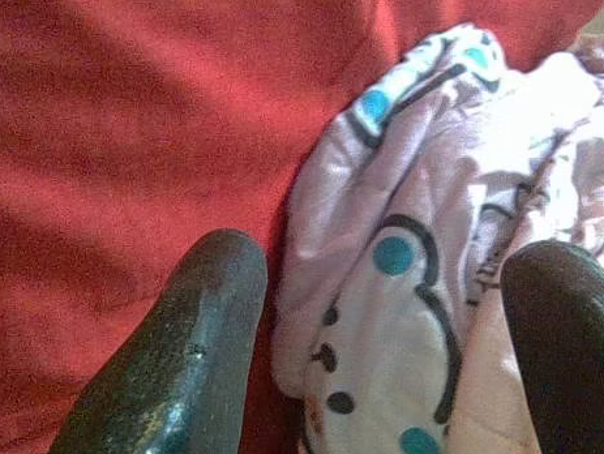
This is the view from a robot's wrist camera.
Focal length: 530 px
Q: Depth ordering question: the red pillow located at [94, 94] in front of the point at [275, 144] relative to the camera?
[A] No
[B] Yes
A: [B]
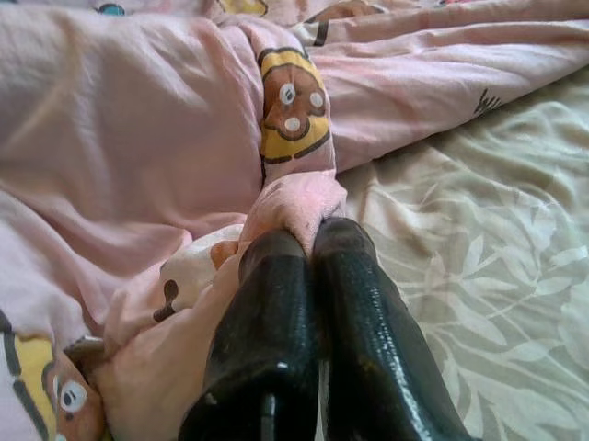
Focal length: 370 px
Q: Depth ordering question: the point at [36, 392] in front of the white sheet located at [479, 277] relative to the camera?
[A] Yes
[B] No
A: [A]
